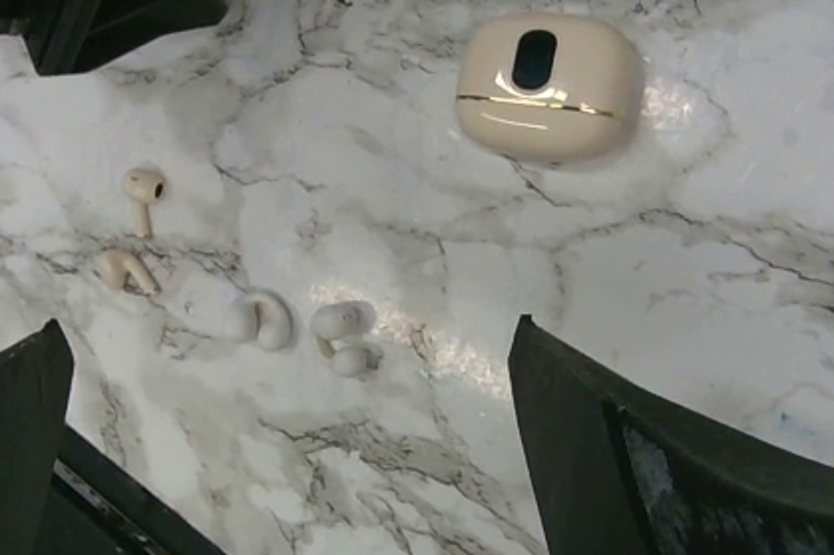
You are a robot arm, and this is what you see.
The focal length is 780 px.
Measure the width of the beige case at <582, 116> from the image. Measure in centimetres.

5.6

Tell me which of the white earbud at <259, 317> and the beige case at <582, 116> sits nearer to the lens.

beige case

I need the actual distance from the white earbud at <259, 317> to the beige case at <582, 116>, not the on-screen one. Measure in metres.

0.150

